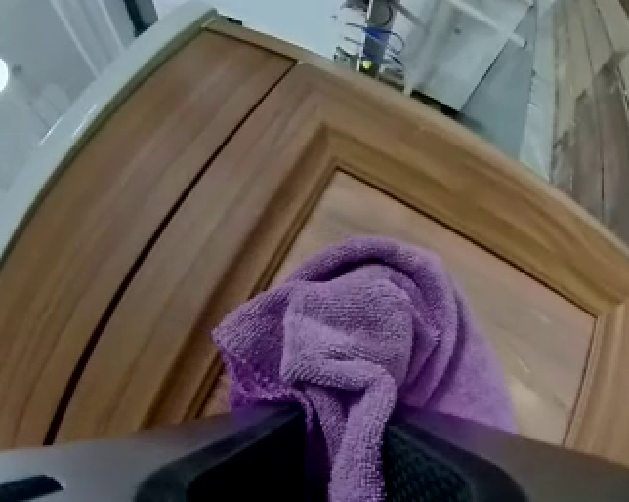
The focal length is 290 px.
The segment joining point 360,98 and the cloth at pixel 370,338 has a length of 0.125 metres.
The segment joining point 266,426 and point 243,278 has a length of 0.062 metres.
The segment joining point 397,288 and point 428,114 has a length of 0.108 metres.
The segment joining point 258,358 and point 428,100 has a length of 2.534 metres.
